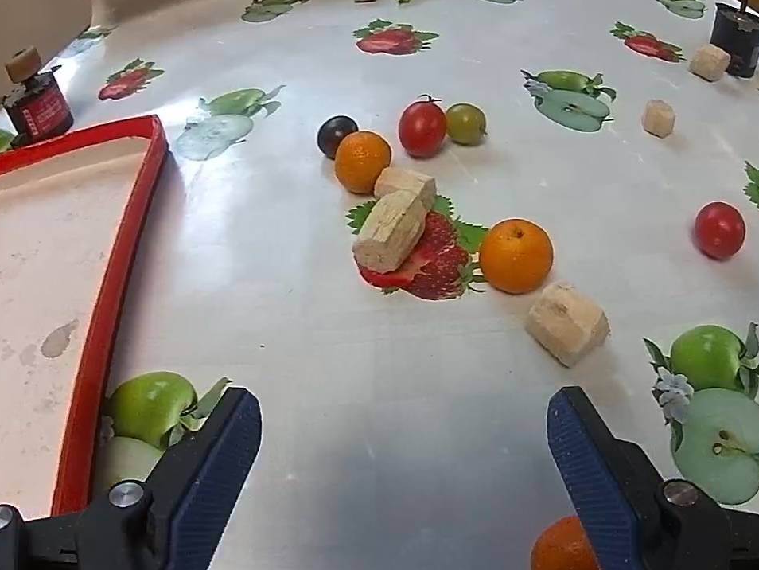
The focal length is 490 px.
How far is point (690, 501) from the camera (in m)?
0.07
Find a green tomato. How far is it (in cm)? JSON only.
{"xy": [465, 123], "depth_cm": 29.5}
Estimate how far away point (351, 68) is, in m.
0.38
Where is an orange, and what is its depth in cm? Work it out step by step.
Pixel: (515, 257)
Opposite edges: (478, 256), (554, 256)
Size in pixels = 554 - 478 = 76 px
Physical size ~ 3.6 cm
Distance = focal length * physical size / size in pixels = 490 * 3.6 / 76 = 23.2 cm
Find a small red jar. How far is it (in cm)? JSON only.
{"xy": [39, 111], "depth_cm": 33.2}
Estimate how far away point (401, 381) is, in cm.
20.6
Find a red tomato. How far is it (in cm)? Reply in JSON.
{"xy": [718, 230], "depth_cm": 22.8}
